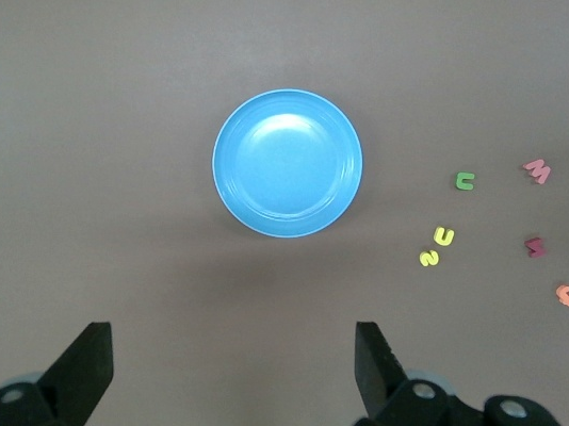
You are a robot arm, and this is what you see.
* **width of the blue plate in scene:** 8in
